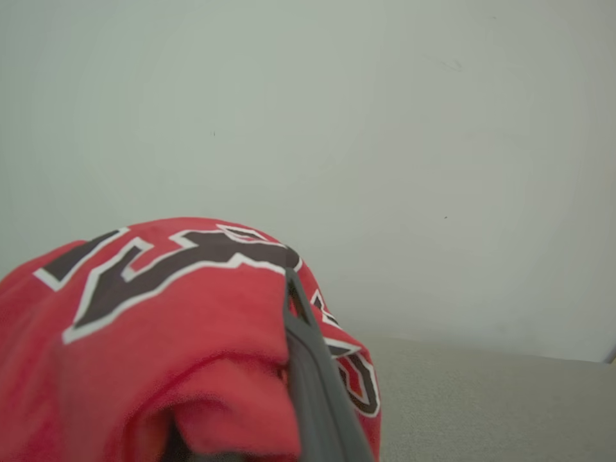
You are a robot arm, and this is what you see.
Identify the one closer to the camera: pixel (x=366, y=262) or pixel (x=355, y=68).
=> pixel (x=355, y=68)
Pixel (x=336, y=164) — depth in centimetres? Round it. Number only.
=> 66
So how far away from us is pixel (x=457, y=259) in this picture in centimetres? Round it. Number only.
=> 78
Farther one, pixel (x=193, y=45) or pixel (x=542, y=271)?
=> pixel (x=542, y=271)
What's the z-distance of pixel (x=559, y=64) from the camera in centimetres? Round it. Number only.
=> 67
